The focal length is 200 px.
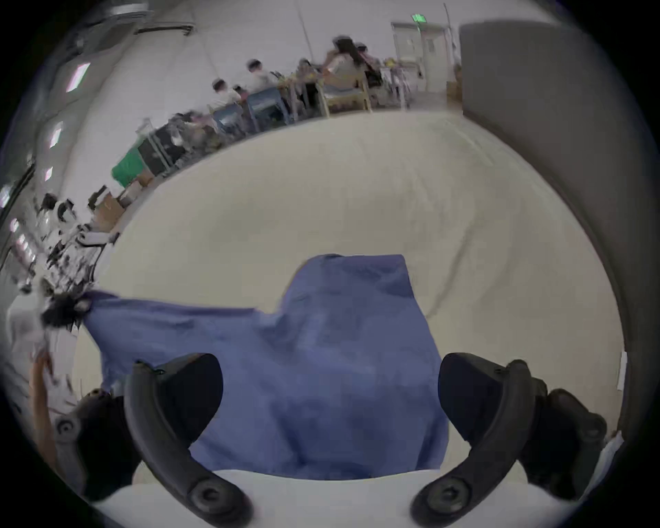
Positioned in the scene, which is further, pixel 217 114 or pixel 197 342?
pixel 217 114

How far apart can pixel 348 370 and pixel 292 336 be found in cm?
7.6

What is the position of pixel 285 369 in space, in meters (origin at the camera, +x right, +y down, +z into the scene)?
(-0.050, 0.117, 0.197)

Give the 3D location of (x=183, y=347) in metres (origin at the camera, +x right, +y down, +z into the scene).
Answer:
(-0.233, 0.131, 0.237)

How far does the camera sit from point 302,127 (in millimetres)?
701

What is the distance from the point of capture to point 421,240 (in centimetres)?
25.8

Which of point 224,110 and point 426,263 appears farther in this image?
point 224,110

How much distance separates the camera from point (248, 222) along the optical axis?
0.371 m

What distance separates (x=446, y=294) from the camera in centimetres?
20.7

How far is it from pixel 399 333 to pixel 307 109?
13.386ft

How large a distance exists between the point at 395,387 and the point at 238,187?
1.851ft

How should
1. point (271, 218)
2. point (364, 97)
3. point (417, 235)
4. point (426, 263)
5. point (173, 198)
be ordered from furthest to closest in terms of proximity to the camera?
point (364, 97), point (173, 198), point (271, 218), point (417, 235), point (426, 263)

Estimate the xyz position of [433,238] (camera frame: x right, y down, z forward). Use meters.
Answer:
(0.149, -0.038, 0.255)

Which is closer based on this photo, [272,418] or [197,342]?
[272,418]

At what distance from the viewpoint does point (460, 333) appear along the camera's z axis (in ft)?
0.584

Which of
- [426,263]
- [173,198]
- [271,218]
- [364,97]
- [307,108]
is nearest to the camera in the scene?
[426,263]

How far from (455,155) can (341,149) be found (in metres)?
0.300

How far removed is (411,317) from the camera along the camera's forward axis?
202 millimetres

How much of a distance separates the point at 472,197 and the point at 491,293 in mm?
192

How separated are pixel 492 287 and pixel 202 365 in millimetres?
295

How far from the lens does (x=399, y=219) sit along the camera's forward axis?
0.947ft

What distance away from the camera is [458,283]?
21.0 centimetres

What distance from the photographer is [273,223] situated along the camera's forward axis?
1.148 ft
